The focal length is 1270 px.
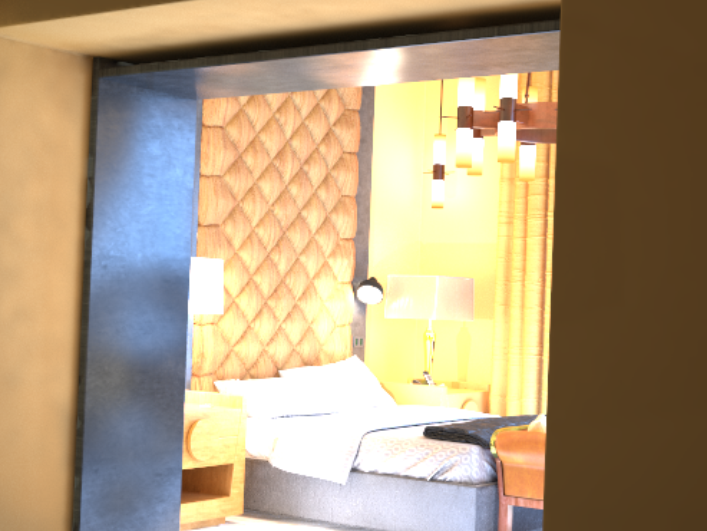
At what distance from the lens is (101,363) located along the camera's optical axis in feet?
17.6

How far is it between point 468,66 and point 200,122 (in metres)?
3.11

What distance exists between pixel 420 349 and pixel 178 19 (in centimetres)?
520

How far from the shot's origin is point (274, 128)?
7.99 meters

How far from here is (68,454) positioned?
529 cm

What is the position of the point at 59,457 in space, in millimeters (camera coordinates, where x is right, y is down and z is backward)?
(-1196, 782, -5254)

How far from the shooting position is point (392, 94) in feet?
30.1

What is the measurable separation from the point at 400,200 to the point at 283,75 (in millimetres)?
4248

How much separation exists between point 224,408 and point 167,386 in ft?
3.98

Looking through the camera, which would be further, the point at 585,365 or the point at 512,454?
the point at 512,454

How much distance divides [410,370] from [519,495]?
3.19 metres

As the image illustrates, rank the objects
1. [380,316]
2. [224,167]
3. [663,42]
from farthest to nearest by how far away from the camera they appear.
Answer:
[380,316]
[224,167]
[663,42]

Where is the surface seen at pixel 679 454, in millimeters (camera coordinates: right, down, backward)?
(820, 476, -3160)

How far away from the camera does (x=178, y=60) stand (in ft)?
16.6

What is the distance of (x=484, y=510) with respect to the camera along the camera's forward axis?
6273 millimetres

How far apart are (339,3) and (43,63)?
153 cm

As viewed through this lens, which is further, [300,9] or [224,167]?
[224,167]

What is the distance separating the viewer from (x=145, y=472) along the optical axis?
5.58 metres

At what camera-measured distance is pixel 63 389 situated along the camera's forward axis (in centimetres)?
527

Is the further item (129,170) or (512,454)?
(512,454)

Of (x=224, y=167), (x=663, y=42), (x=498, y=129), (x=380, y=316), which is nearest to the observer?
(x=663, y=42)

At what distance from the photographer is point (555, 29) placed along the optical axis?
4.06 m

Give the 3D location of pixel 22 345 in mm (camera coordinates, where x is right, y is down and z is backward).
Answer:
(-1305, 315, -5099)
